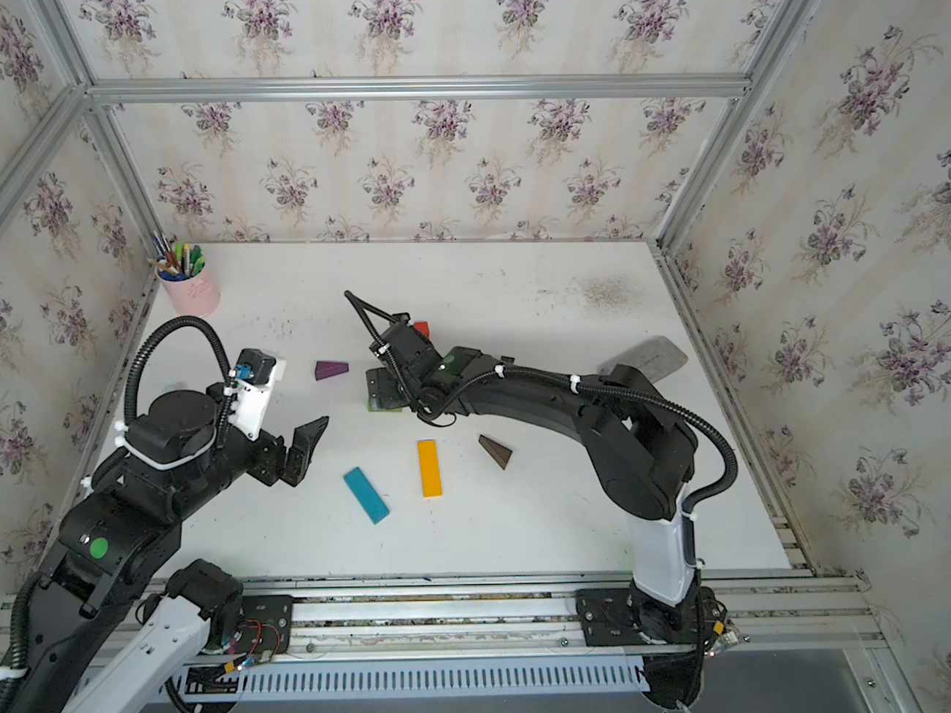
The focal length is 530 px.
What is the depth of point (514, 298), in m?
1.127
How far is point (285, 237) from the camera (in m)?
1.238
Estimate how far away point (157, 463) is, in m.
0.447
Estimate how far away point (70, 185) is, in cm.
92.4
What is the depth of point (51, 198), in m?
0.888
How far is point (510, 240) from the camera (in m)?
1.259
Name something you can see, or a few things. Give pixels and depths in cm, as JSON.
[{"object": "coloured pens bunch", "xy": [174, 261], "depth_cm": 104.1}, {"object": "teal long block", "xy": [355, 478], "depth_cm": 87.1}, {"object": "brown triangle block", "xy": [501, 455], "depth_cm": 88.2}, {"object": "yellow long block", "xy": [426, 449], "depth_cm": 90.7}]
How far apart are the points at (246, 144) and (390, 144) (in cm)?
29.0
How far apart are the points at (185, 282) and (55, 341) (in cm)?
22.9
